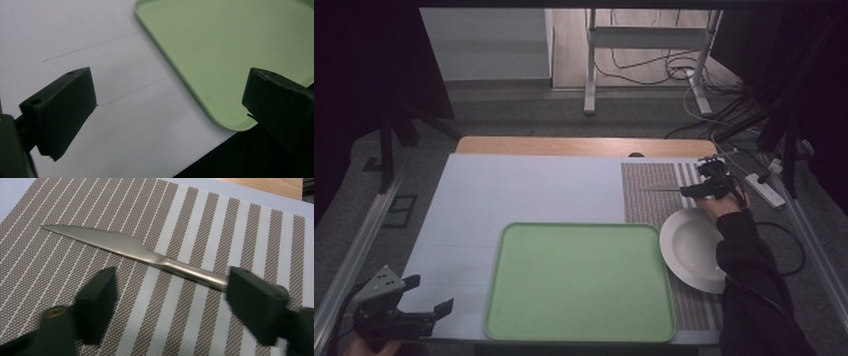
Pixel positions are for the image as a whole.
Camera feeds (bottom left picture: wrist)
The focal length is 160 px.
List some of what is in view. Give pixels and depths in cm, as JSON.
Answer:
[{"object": "knife", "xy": [141, 252], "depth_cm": 14.8}, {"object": "striped placemat", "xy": [207, 233], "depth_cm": 15.8}]

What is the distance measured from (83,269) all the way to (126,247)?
0.140ft

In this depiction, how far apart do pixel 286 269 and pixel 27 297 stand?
23.0 centimetres

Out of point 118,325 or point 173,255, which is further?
point 173,255

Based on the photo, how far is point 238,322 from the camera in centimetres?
13.1

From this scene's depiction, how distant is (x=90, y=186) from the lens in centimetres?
17.4

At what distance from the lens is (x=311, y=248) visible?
15.7 cm

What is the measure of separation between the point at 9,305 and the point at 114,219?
11.5 centimetres

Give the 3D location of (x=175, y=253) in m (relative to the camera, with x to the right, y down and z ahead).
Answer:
(0.017, -0.013, 0.150)

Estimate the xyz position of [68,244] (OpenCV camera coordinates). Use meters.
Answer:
(-0.083, -0.021, 0.150)

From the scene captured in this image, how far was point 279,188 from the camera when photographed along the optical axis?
182mm

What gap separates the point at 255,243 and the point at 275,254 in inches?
0.78

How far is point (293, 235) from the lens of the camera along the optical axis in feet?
0.528

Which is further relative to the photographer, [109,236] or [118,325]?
[109,236]

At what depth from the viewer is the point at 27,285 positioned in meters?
0.137

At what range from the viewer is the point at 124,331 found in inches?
4.97

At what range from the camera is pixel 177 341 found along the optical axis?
0.125 m
